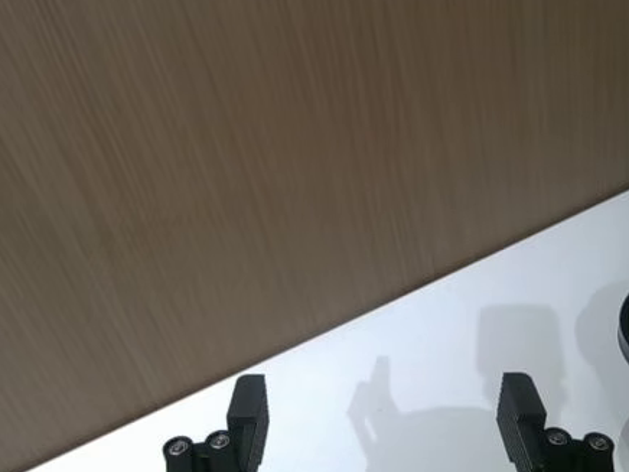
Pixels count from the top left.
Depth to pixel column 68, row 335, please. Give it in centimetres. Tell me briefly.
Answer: That's 35.0 centimeters.
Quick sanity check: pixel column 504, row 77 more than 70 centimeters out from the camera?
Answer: no
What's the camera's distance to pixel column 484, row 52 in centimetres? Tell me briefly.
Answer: Roughly 39.7 centimeters from the viewpoint.
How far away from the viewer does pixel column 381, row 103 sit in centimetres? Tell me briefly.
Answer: That's 37.9 centimeters.
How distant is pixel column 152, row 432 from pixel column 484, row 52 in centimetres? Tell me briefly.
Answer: Straight line: 33.9 centimeters.
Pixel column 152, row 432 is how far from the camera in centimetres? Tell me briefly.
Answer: 36.6 centimeters or so.
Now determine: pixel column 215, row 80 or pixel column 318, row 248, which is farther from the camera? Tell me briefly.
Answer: Pixel column 318, row 248.
